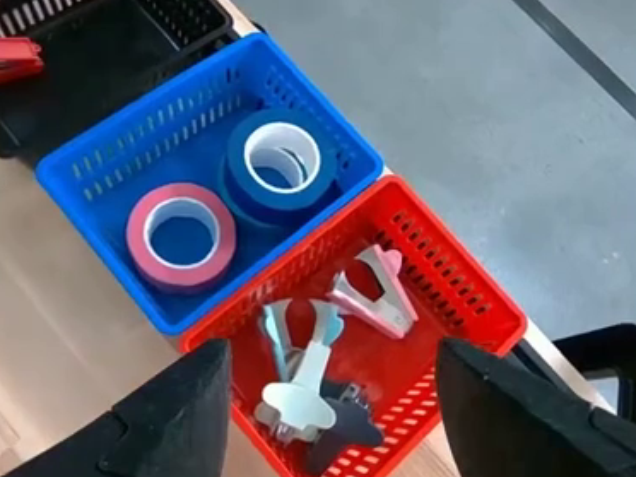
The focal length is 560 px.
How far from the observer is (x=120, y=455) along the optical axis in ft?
0.197

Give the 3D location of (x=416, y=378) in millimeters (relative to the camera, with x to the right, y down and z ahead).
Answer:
(58, 83, 325)

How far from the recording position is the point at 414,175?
1347mm

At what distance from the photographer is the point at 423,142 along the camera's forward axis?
54.58 inches

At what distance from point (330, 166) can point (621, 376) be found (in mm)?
216

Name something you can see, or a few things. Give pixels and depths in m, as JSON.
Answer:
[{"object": "blue roll", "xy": [279, 166], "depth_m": 0.338}, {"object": "red basket", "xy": [416, 272], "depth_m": 0.337}, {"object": "red stapler", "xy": [7, 58], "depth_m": 0.323}, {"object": "pink roll", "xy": [180, 233], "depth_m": 0.326}]

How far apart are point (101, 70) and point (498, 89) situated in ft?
4.360

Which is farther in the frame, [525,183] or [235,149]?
[525,183]

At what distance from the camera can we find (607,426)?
0.228ft

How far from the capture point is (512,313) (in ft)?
0.981

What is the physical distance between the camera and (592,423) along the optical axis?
0.231ft

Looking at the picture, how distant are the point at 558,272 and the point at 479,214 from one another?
0.229m

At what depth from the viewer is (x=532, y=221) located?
136.9 cm

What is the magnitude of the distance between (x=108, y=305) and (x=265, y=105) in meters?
0.156

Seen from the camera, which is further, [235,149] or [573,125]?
[573,125]

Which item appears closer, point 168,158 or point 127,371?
point 127,371

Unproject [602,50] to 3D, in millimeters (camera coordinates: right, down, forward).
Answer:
(810, -535, 1639)

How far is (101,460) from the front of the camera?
59 millimetres
